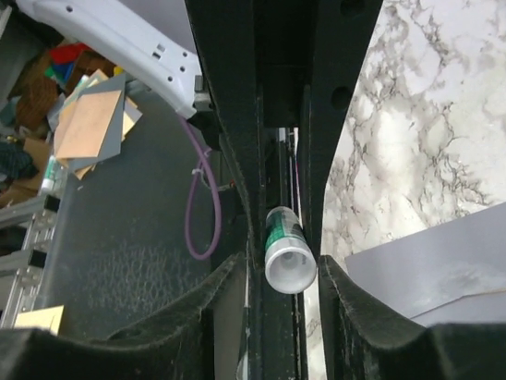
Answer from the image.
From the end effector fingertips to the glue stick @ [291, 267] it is 10 mm.
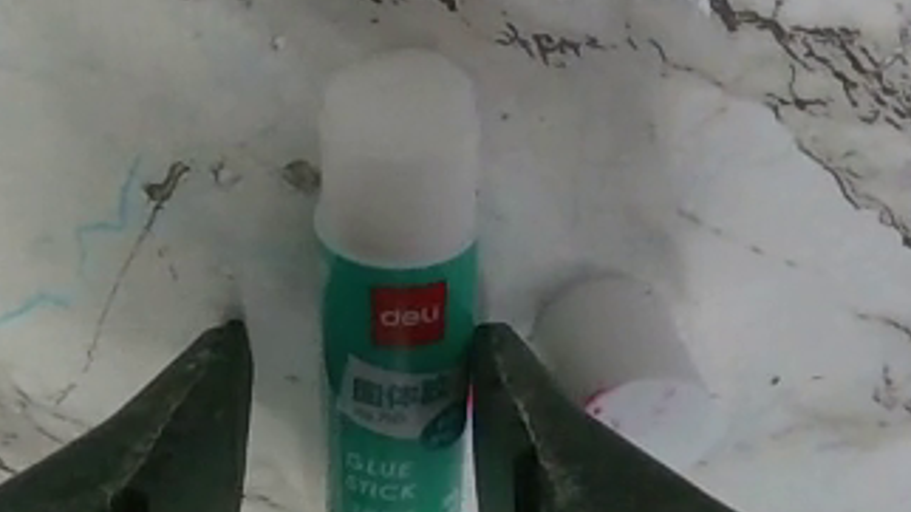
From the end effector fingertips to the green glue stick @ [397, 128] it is 35 mm.
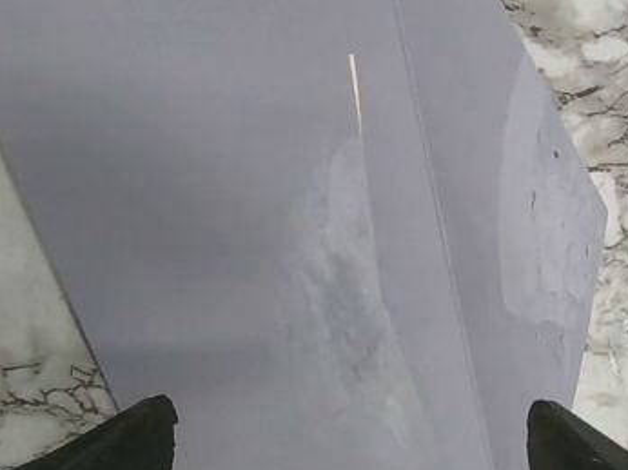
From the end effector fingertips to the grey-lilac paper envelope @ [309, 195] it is 79 mm.
